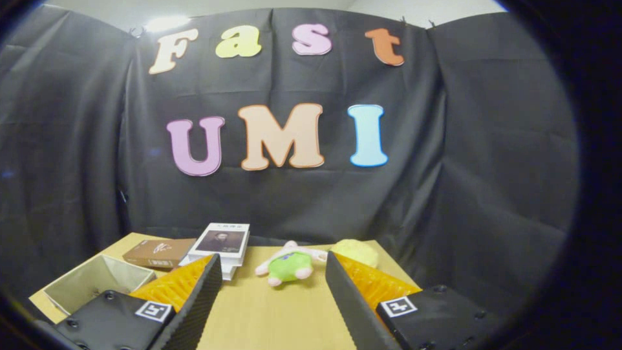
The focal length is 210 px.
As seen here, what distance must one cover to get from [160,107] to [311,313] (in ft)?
3.919

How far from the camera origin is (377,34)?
836mm

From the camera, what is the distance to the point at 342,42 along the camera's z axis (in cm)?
83.8

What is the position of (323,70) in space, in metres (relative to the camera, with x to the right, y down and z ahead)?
(0.077, -0.543, 0.866)

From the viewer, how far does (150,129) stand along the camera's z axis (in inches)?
33.36

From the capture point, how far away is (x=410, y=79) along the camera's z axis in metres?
0.876

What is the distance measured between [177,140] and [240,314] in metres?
0.916

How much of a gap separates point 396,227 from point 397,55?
0.973 meters

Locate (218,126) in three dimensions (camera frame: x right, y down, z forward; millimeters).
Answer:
(-416, -259, 885)

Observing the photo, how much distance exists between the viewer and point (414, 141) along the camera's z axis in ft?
2.914

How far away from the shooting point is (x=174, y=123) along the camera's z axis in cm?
86.8

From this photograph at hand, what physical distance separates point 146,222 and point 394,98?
148.5cm

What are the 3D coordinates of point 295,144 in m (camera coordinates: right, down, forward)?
(-0.067, -0.152, 0.915)

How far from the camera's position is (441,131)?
0.899m

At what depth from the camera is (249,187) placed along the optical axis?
93.8 centimetres

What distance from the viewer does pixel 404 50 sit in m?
0.849

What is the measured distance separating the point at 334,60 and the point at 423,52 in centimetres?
52.7

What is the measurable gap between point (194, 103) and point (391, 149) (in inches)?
37.76
